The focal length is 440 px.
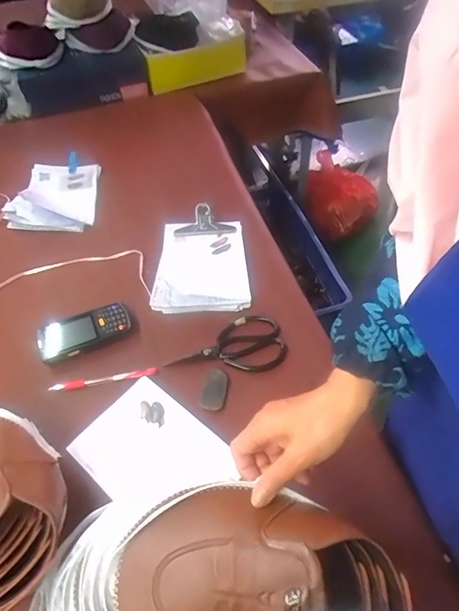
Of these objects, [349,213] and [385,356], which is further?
[349,213]

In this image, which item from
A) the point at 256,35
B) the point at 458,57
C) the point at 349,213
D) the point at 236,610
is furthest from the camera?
the point at 349,213

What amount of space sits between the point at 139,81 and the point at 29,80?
32.1cm

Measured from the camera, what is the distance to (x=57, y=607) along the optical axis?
434 mm

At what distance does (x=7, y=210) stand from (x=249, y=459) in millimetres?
786

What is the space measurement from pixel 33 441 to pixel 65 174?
2.414 feet

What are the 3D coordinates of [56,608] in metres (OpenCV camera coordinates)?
(-0.170, 0.299, 0.435)

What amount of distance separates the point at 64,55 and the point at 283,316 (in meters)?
1.086

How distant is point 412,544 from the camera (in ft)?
1.676

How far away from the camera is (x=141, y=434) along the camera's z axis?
0.625m

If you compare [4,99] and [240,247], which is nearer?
[240,247]

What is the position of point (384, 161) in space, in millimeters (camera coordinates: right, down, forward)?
(874, -815, 2498)

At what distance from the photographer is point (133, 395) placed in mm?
656

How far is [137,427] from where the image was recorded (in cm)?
63.2

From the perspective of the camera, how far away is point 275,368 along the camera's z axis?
69.5cm

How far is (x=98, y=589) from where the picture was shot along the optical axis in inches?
15.80

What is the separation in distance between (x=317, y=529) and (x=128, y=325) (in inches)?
17.49

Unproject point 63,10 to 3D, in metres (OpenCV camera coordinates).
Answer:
(-0.471, -0.837, 1.250)

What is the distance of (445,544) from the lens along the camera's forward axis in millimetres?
522

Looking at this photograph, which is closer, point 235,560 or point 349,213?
point 235,560

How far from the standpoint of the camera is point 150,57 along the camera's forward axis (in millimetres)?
1308

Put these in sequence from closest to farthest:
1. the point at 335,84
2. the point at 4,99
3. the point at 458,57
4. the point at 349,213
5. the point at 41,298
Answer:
the point at 458,57, the point at 41,298, the point at 4,99, the point at 349,213, the point at 335,84

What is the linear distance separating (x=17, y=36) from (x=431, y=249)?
4.903 ft
